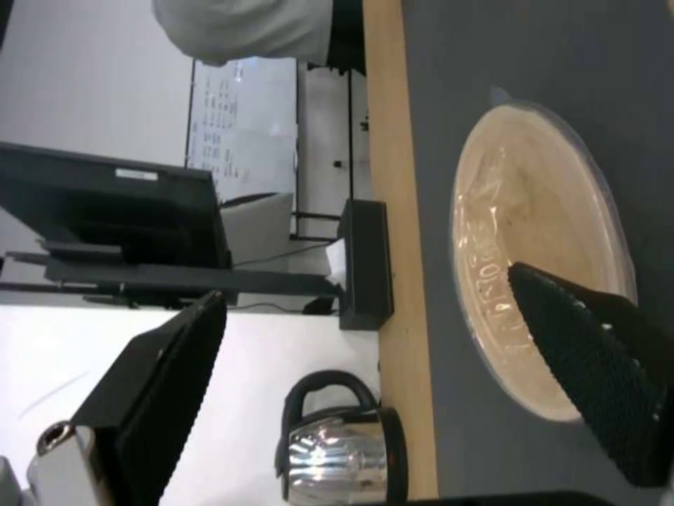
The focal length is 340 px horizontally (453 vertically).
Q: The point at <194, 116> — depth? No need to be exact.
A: 310 cm
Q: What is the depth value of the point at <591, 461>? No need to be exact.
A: 28 cm
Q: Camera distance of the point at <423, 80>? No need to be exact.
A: 62 cm
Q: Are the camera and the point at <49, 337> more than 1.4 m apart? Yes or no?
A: No
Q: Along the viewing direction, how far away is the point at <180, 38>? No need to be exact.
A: 127 cm
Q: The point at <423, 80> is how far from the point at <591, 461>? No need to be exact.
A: 50 cm
